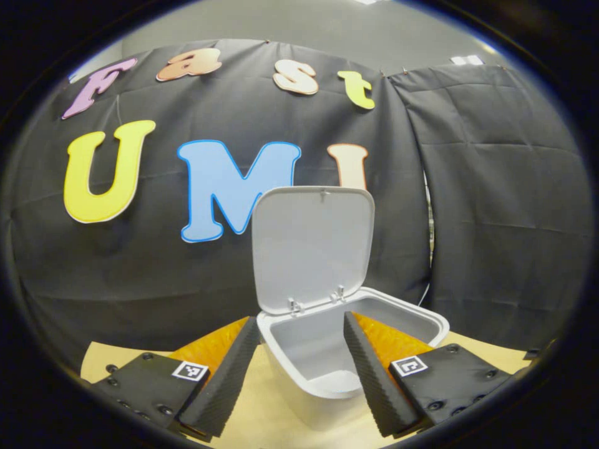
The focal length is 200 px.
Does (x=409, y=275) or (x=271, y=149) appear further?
(x=409, y=275)

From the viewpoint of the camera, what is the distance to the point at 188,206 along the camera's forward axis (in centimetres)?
49.0

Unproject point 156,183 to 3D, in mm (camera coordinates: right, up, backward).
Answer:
(-392, 130, -436)

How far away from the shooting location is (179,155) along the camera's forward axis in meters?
0.452

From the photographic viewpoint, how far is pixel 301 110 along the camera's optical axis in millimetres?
627

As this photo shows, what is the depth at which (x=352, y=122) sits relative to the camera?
724 mm

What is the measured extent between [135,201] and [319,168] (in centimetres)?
59.5

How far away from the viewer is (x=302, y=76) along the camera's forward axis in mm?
585

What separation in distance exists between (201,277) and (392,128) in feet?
3.361

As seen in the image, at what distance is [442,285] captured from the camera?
0.669m

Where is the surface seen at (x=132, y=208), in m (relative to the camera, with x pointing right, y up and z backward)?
(-0.452, 0.052, -0.402)

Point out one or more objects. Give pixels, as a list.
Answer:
- grey bin (329, 380)

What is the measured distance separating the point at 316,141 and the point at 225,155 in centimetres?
32.5

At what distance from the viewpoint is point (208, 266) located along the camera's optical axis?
517mm

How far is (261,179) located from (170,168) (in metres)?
0.274

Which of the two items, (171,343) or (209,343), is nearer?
(209,343)

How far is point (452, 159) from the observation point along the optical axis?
0.621 m

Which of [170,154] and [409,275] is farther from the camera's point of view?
[409,275]
